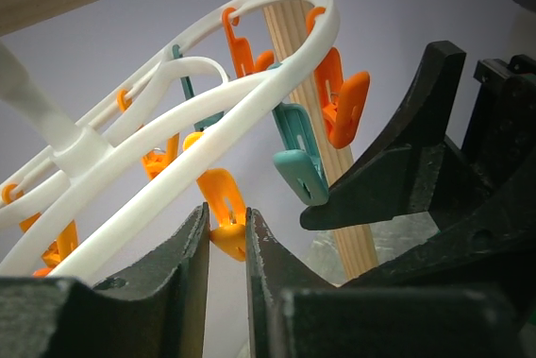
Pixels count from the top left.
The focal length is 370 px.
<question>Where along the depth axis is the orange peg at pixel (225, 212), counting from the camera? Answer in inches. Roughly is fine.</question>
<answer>6</answer>
